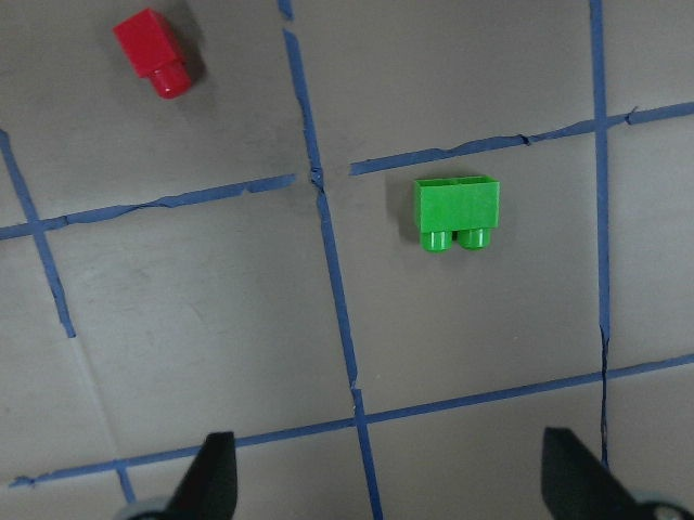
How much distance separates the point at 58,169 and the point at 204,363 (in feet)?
0.673

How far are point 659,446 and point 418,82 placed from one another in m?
0.441

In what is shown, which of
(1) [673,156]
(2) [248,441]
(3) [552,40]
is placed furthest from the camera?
(2) [248,441]

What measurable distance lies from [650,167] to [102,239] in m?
0.471

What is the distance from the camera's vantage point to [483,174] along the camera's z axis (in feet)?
1.388

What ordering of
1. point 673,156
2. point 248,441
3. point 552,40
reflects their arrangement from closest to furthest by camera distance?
point 552,40
point 673,156
point 248,441

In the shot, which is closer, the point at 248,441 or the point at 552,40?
the point at 552,40

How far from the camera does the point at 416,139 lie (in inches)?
16.22

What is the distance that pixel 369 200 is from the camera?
0.425m

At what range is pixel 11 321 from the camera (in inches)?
17.29

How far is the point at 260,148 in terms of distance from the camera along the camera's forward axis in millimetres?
407

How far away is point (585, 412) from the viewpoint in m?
0.496

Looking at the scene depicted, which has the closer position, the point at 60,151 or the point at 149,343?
the point at 60,151

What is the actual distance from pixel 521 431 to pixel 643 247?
21.1 centimetres

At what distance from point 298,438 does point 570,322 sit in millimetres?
282

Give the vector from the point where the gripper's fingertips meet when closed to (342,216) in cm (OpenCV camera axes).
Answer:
(-2.1, -9.5, 26.7)

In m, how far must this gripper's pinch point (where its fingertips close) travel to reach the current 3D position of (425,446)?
0.368

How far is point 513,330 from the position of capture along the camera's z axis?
18.35 inches

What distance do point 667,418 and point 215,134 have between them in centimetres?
51.2

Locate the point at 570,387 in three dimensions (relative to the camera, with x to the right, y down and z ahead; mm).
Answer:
(211, 127, 487)

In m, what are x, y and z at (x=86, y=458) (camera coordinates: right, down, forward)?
(-0.259, 0.196, 0.483)

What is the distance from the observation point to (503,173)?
424mm

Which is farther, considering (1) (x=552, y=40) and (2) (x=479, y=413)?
(2) (x=479, y=413)

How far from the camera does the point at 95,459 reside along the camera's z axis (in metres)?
0.484

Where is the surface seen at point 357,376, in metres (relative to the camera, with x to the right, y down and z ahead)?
(0.003, 0.113, 0.472)

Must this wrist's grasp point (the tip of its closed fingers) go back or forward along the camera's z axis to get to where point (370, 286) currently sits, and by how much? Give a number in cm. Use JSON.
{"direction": "forward", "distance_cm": 28.7}

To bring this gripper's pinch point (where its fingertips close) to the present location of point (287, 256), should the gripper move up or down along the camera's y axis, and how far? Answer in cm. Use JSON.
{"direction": "up", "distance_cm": 6.0}
